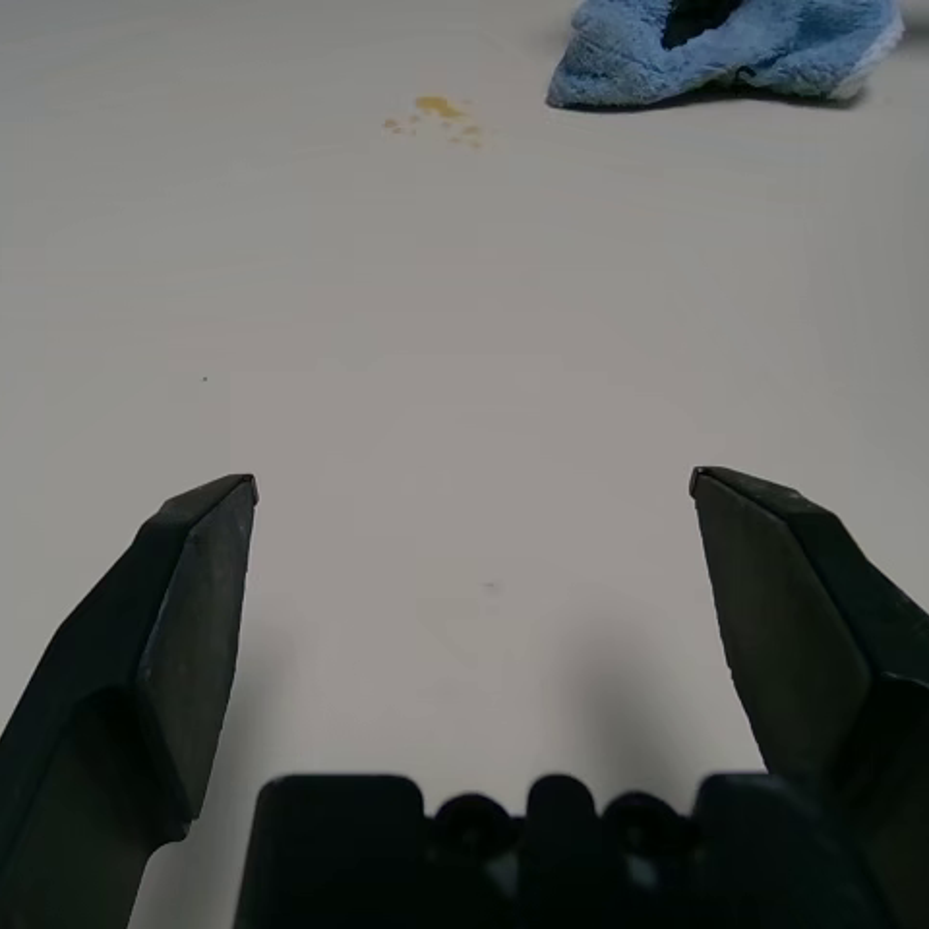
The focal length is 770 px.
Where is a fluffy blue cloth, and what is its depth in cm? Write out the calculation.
Pixel: (788, 47)
Endpoints: (566, 53), (887, 53)
Apparent span = 887 − 566 = 321 px
True span ≈ 14.9 cm
Distance from the camera = focal length × true span ÷ apparent span = 770 × 14.9 ÷ 321 = 35.7 cm
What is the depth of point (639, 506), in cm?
19.6
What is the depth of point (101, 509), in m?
0.199
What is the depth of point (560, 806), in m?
0.063
